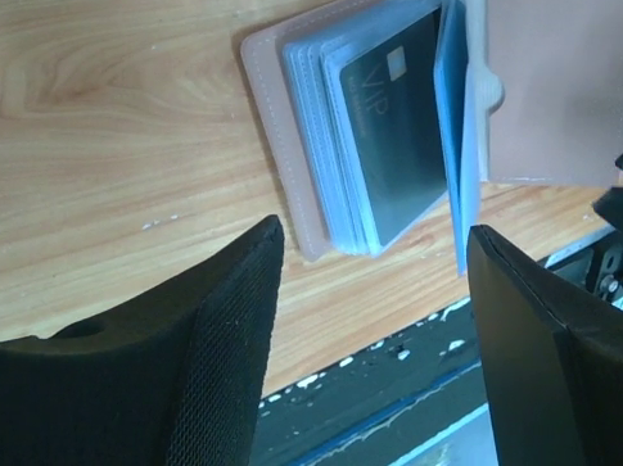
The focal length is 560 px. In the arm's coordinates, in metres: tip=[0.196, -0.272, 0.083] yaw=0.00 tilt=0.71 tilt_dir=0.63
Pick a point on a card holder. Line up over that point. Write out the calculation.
Card holder: pixel (540, 36)
Going straight down, the gripper lands at: (269, 139)
Error right in the picture ≈ 0.104 m
Error up in the picture ≈ 0.030 m
Picture right, in the arm's axes = (cos(yaw), sin(yaw)) = (cos(0.00), sin(0.00)) = (1.000, 0.000)
Picture up, in the arm's axes = (-sin(yaw), cos(yaw)) = (0.000, 1.000)
Move = error right × picture right + error up × picture up = 0.104 × (1.000, 0.000) + 0.030 × (0.000, 1.000) = (0.104, 0.030) m
Goal = tip + move = (0.196, -0.272) + (0.104, 0.030) = (0.300, -0.242) m
Length of the move = √(0.104² + 0.030²) = 0.108 m
Lined up to begin with (within 0.02 m)? 0.108 ≥ 0.02, so no
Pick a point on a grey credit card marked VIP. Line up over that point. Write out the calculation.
Grey credit card marked VIP: pixel (386, 77)
Going straight down, the gripper lands at: (269, 139)
Error right in the picture ≈ 0.041 m
Error up in the picture ≈ 0.020 m
Picture right, in the arm's axes = (cos(yaw), sin(yaw)) = (cos(0.00), sin(0.00)) = (1.000, 0.000)
Picture up, in the arm's axes = (-sin(yaw), cos(yaw)) = (0.000, 1.000)
Move = error right × picture right + error up × picture up = 0.041 × (1.000, 0.000) + 0.020 × (0.000, 1.000) = (0.041, 0.020) m
Goal = tip + move = (0.196, -0.272) + (0.041, 0.020) = (0.237, -0.252) m
Length of the move = √(0.041² + 0.020²) = 0.046 m
Lined up to begin with (within 0.02 m)? 0.046 ≥ 0.02, so no
